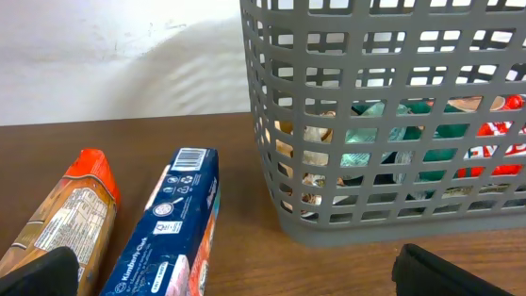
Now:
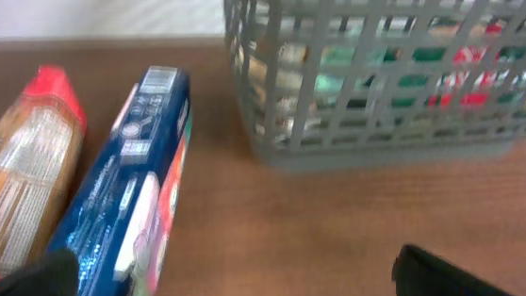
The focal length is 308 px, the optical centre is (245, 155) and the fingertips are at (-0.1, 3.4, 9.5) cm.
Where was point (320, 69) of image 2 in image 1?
[344, 147]
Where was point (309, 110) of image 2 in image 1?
[336, 187]
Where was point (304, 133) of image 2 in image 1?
[333, 208]
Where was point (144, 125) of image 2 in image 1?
[175, 206]
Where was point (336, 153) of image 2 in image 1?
[367, 227]
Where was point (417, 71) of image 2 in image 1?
[442, 146]
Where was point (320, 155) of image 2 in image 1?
[350, 229]
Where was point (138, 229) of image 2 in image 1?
out of view
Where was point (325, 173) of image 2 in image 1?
[357, 248]
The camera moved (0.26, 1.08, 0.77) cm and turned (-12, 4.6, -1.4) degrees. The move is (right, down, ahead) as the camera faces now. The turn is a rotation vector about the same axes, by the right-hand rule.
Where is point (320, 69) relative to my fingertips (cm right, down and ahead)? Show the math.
In image 1: (344, 147)
Lens distortion: small, but there's too little parallax to triangulate reliably
Depth ≈ 22.4 cm
Right of the camera = (x - centre x) · depth / focal length = (320 - 245) · 22.4 / 308 = 5.5 cm
Down from the camera = (y - centre y) · depth / focal length = (69 - 155) · 22.4 / 308 = -6.3 cm
From the fingertips = (right, down, depth) - fingertips = (5.5, -6.3, 22.4) - (-0.1, 3.4, 9.5) = (5.6, -9.7, 12.9) cm
Is that point where the fingertips would close? no
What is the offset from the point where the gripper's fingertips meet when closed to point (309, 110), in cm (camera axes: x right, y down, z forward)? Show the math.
In image 1: (336, 187)
Lens distortion: small
With the camera's turn undone = (336, 187) rotated by (12, -4.6, 1.4) degrees = (310, 124)
Shift in y = 124 - 110 = 14 px
Pixels from centre = 124 - 155 = -31 px
Depth = (focal length · move down - pixels from centre · move ahead) / shift = (308 · 1.08 - (-31) · 0.77) / 14 = (332.64 - (-23.87)) / 14 = 356.51 / 14 = 25.5 cm
Right of the camera = (x - centre x) · depth / focal length = (309 - 245) · 25.5 / 308 = 5.3 cm
Down from the camera = (y - centre y) · depth / focal length = (110 - 155) · 25.5 / 308 = -3.7 cm
From the fingertips = (right, down, depth) - fingertips = (5.3, -3.7, 25.5) - (-0.1, 3.4, 9.5) = (5.4, -7.1, 16.0) cm
Is that point where the fingertips would close? no
